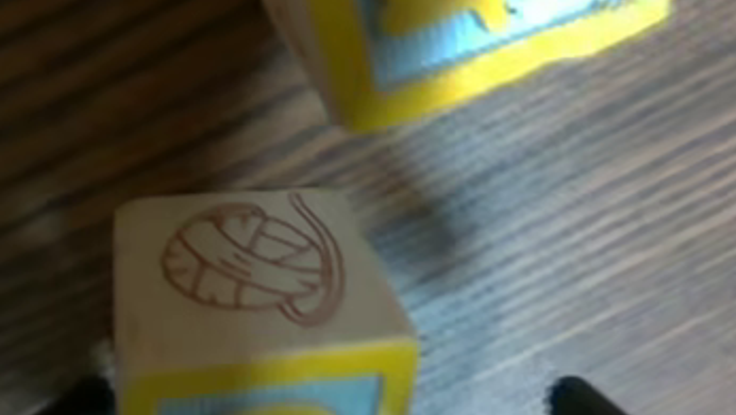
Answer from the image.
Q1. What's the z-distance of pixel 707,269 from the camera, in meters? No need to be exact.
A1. The camera is 0.13 meters from pixel 707,269.

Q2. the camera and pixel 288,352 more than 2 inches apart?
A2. yes

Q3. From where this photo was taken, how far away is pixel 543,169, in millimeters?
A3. Estimated at 103 millimeters.

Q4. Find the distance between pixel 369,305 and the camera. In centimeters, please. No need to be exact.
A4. Estimated at 8 centimeters.

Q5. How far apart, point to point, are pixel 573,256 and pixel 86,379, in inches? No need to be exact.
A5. approx 3 inches

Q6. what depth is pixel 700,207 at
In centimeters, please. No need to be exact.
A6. Roughly 12 centimeters from the viewpoint.

